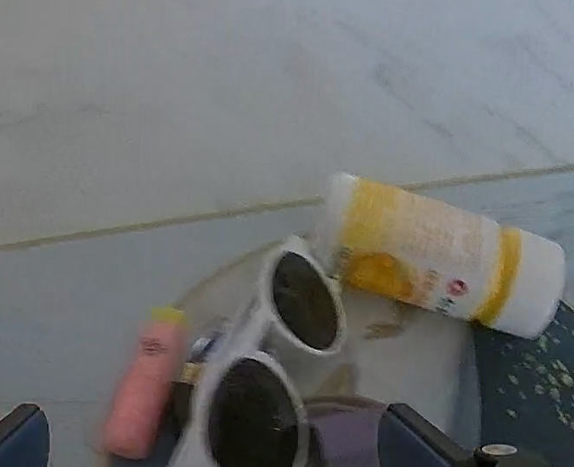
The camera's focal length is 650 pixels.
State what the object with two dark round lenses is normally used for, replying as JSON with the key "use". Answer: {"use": "shielding the eyes from bright sunlight"}
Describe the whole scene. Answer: A light-coloured container holding a jumble of small items sits against a pale, marbled wall or panel. Among them are white-framed sunglasses, a pink cylindrical item and a yellow-and-white container lying on its side. The image is dim and rather blurry, with a dark speckled surface at the lower right.
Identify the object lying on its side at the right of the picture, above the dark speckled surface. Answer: It is a white plastic bottle with a yellow and white label.
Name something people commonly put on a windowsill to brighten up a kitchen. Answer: A pot of fresh herbs
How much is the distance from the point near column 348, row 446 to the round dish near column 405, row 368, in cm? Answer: I'd say 7.5 cm.
